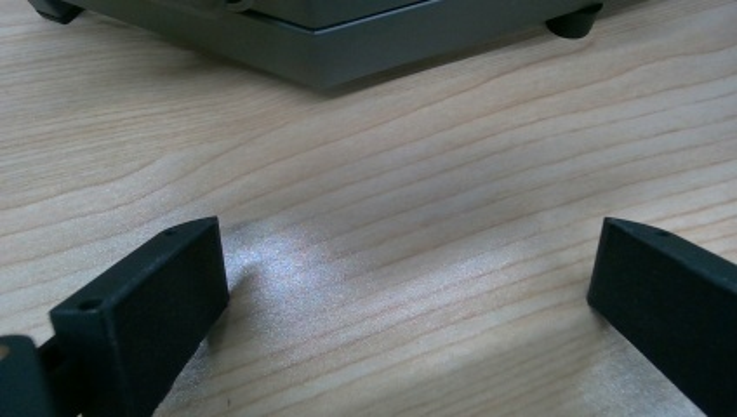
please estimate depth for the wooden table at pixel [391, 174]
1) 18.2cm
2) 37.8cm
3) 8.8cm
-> 3
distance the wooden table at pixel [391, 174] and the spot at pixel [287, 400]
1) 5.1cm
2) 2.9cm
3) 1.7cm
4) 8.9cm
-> 1
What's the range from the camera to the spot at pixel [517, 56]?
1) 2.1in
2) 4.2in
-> 2
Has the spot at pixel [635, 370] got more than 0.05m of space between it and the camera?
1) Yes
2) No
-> 1
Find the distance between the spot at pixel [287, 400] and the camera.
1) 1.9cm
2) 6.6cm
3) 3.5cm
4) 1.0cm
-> 2
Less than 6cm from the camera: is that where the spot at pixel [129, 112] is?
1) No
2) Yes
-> 1
